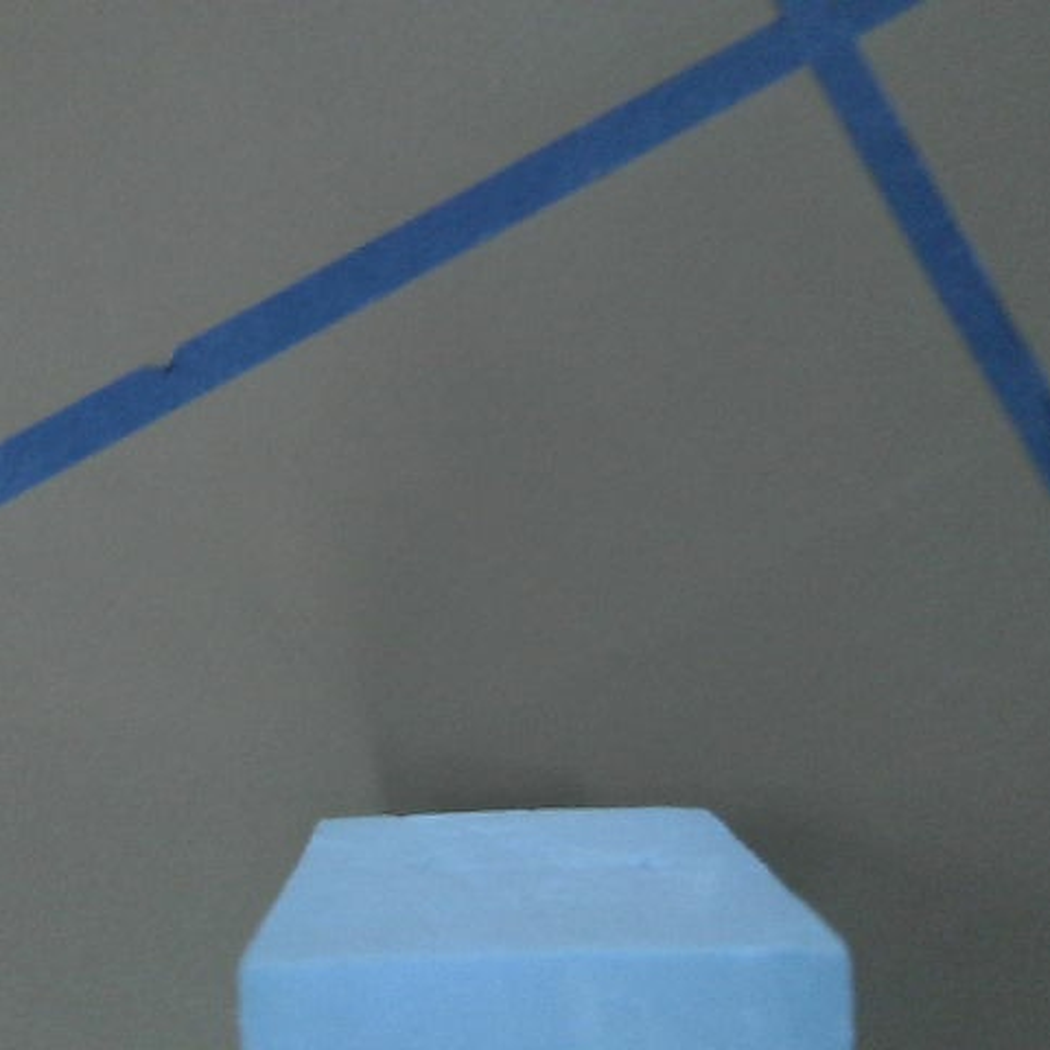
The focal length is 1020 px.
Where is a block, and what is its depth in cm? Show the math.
Pixel: (541, 930)
Opposite edges: (259, 928), (832, 928)
Span in the image = 832 − 259 = 573 px
Physical span ≈ 6.2 cm
Depth = focal length × physical span / span in the image = 1020 × 6.2 / 573 = 11.0 cm
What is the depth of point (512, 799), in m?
0.18
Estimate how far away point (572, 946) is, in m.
0.10
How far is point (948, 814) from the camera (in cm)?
18.1
